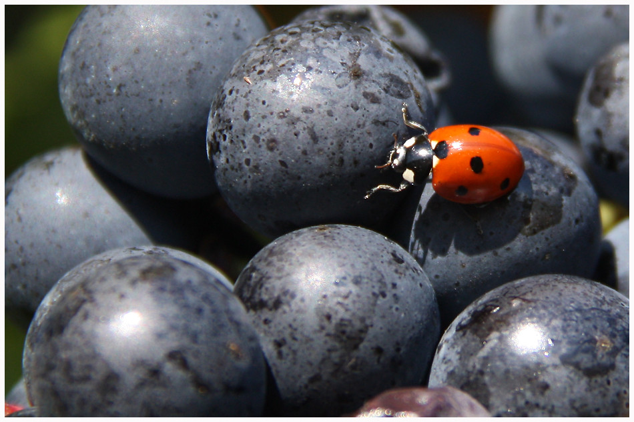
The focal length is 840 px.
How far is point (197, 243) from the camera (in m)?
0.066
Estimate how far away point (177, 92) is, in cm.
5.7
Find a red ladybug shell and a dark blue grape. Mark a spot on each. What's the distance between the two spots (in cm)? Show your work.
Red ladybug shell: pixel (474, 163), depth ≈ 5.5 cm
Dark blue grape: pixel (143, 344), depth ≈ 4.6 cm
Difference in the image plane ≈ 2.2 cm
Depth difference = 5.5 - 4.6 = 0.9 cm
Total distance = sqrt(difference in the image plane^2 + depth difference^2) = sqrt(2.2^2 + 0.9^2) = 2.4 cm
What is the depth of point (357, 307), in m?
0.050
